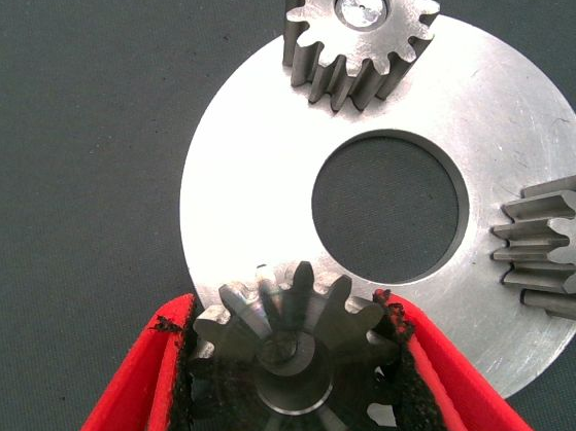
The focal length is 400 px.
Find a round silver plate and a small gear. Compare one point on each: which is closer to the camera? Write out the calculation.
Round silver plate: at (476, 105), depth: about 13.3 cm
Small gear: at (360, 19), depth: about 11.2 cm
Comparison: 11.2 < 13.3
Answer: small gear
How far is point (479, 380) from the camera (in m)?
0.07
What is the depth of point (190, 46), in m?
0.15
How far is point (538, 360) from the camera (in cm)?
12.3
